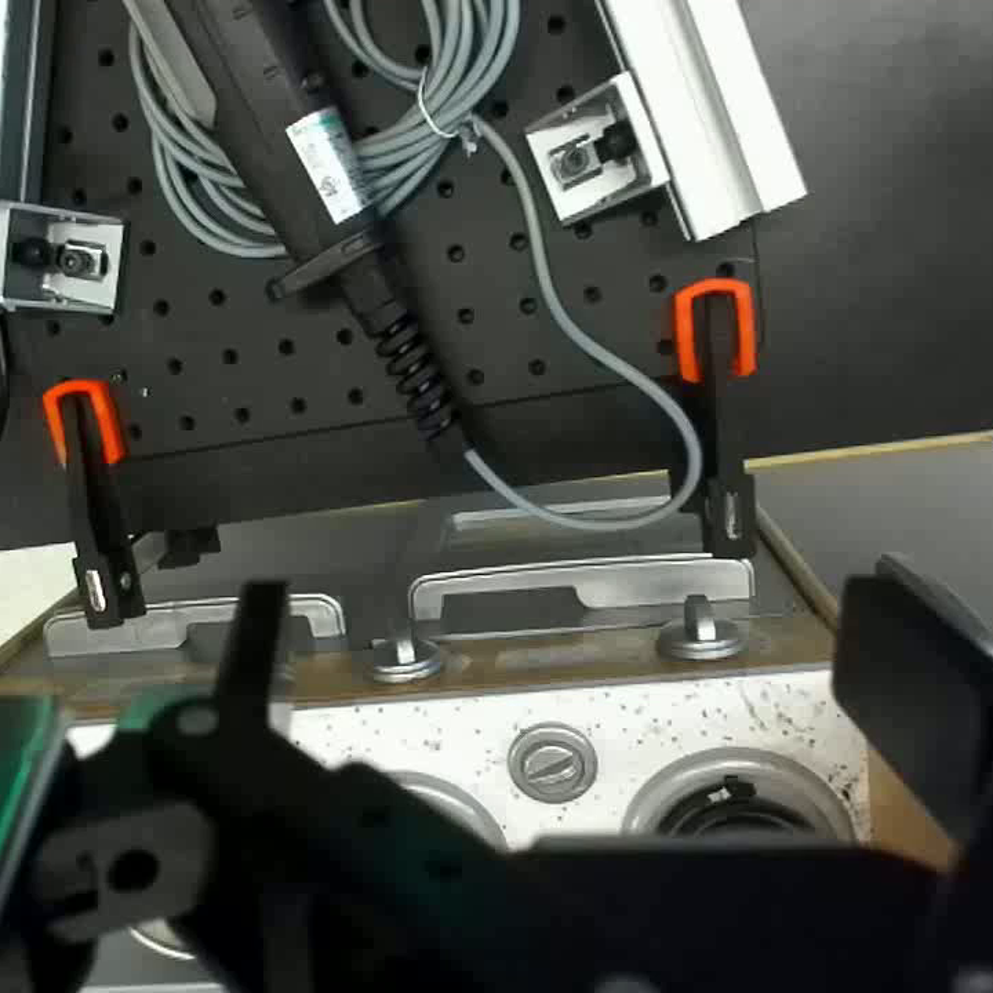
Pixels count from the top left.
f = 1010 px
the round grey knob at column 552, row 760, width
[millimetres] Around 52 mm, I'd say.
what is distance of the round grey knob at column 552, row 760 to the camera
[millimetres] Looks like 612 mm.
